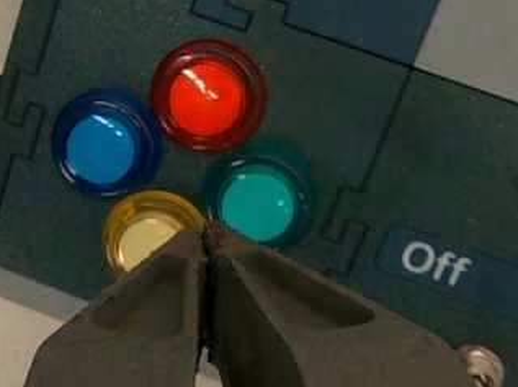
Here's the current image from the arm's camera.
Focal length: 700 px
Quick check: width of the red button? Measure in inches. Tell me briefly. Close to 1.3 in.
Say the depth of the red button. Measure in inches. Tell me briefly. I'd say 7.6 in.
